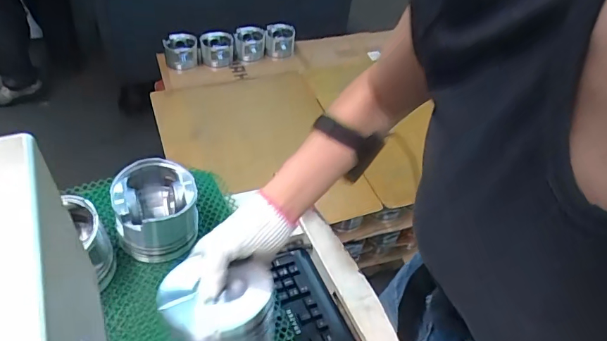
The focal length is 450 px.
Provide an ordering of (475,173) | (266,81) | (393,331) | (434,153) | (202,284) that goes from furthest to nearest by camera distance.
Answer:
(266,81), (393,331), (202,284), (434,153), (475,173)

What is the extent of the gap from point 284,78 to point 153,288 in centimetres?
109.3

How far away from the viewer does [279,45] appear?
1713mm

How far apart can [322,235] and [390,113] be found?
35.5cm

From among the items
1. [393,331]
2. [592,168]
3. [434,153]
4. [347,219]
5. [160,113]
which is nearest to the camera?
[592,168]

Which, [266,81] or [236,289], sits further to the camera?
[266,81]

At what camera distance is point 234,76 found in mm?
1596

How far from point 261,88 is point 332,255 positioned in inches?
37.18

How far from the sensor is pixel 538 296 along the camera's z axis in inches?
10.10

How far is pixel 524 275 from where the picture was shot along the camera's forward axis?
0.26 metres

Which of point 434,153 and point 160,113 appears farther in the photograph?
point 160,113

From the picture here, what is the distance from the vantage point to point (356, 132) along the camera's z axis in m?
0.50

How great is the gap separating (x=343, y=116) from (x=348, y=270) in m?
0.34

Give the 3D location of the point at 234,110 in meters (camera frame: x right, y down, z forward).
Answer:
(-0.242, -0.212, 1.570)

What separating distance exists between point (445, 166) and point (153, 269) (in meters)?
0.46

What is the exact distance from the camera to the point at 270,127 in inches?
64.38

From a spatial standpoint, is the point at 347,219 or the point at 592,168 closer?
the point at 592,168

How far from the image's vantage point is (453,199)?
0.30m

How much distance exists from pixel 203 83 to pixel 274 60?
12.62 inches

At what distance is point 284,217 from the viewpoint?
0.49 m

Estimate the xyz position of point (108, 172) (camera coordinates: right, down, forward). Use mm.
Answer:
(-1037, 13, 2370)

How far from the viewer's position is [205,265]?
0.48m

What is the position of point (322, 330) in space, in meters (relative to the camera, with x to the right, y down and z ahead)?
(0.028, 0.238, 0.667)
